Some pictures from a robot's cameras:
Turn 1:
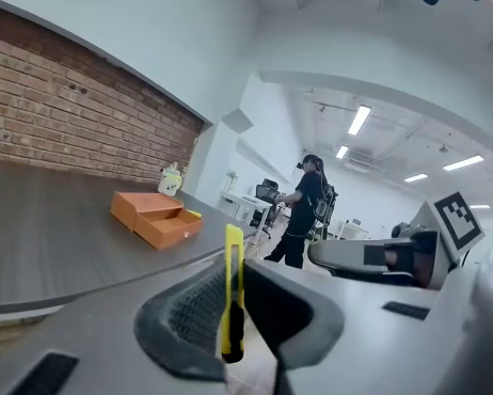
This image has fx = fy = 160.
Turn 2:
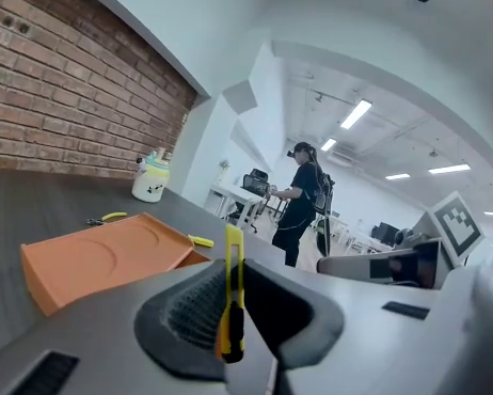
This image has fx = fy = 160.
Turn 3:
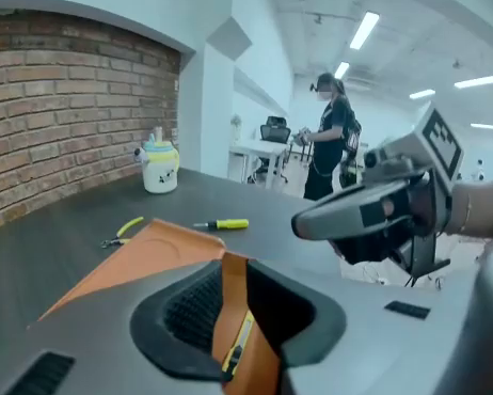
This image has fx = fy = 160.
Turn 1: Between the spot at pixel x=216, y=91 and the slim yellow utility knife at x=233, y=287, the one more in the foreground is the slim yellow utility knife at x=233, y=287.
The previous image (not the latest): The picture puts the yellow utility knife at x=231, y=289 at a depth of 10.3 centimeters.
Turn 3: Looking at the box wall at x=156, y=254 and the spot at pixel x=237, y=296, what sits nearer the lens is the box wall at x=156, y=254.
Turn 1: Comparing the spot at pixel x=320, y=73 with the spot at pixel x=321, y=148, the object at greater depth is the spot at pixel x=321, y=148.
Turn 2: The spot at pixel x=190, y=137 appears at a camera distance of 104.8 centimeters.
